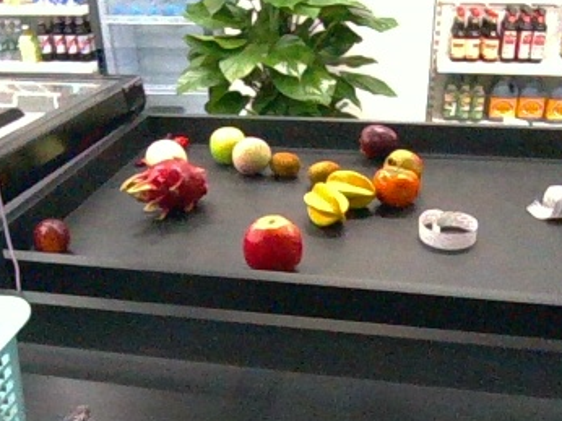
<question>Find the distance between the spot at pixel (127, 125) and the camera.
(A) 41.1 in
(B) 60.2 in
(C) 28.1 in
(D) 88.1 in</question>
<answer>B</answer>
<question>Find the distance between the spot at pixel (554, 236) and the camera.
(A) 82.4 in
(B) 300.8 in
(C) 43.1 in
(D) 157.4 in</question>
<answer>C</answer>
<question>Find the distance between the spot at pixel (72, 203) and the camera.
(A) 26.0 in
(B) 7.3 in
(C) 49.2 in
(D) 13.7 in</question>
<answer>C</answer>
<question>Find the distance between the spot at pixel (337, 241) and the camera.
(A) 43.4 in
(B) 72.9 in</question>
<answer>A</answer>
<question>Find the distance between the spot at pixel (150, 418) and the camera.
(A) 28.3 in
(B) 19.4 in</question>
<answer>A</answer>
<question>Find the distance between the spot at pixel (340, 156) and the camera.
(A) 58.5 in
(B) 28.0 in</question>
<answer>A</answer>
